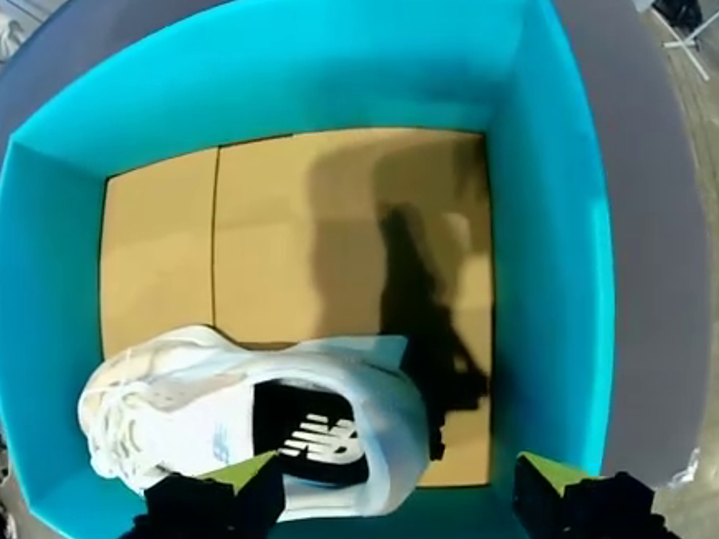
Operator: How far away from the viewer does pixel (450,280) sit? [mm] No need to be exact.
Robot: Approximately 238 mm.
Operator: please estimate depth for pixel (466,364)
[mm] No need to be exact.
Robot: Approximately 231 mm.
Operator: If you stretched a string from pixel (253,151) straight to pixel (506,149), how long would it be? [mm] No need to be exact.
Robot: Approximately 191 mm.
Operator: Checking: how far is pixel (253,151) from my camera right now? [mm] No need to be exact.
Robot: Approximately 268 mm.
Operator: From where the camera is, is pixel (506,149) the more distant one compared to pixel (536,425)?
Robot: Yes.
